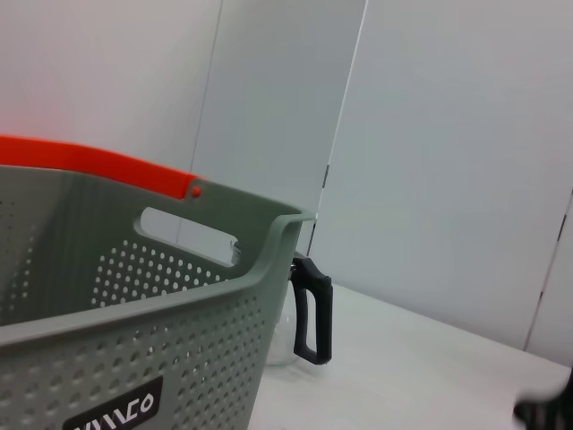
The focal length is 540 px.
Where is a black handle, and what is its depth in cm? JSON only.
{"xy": [307, 277], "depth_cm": 55.7}
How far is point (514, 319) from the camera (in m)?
0.844
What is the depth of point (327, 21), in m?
0.837
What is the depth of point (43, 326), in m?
0.199
